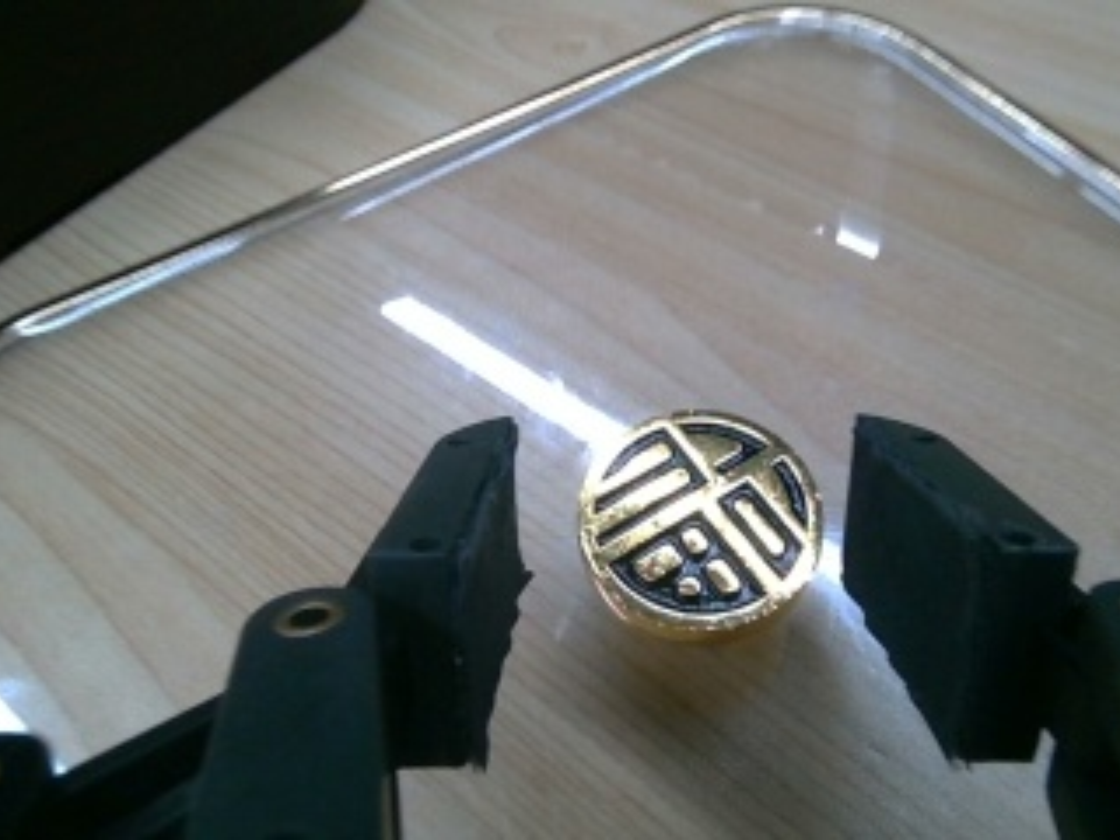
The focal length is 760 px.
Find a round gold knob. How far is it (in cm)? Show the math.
Position in the image: (698, 498)
Edge pixels: (582, 526), (820, 526)
Apparent size = 820 - 582 = 238 px
True size ≈ 3.1 cm
Distance from the camera = focal length · true size / apparent size = 760 · 3.1 / 238 = 9.9 cm
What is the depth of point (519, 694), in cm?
11.8
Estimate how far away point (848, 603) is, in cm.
12.3
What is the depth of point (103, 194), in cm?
18.6
